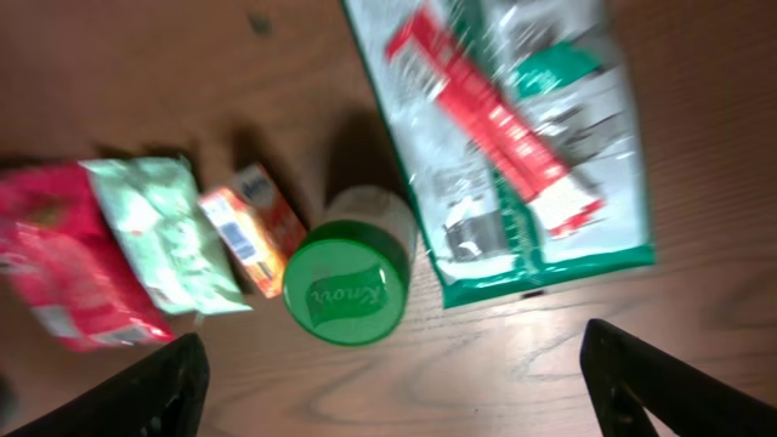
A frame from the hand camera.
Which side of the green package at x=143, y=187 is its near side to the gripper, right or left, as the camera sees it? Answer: right
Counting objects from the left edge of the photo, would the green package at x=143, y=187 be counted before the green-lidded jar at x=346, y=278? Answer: yes
